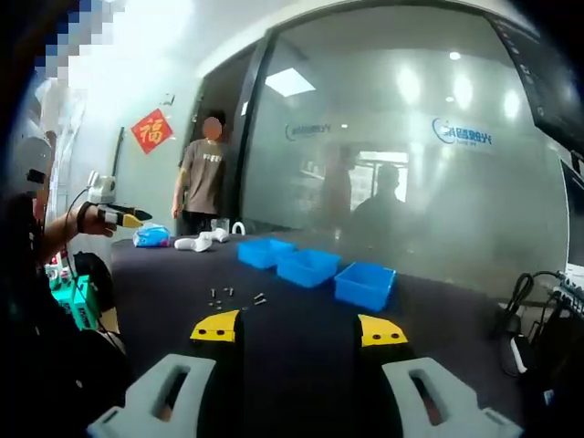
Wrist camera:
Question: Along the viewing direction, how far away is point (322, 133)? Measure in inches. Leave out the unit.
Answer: 29.4

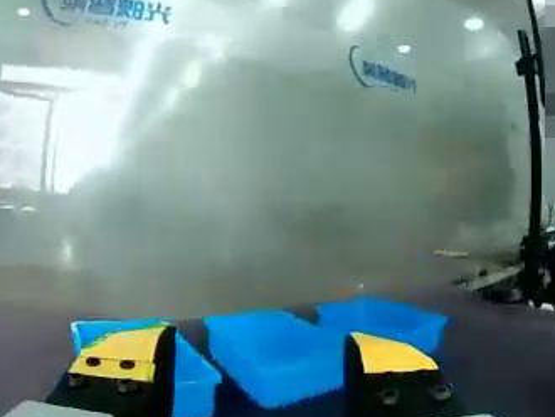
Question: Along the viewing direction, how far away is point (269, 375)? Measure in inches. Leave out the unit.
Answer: 12.2

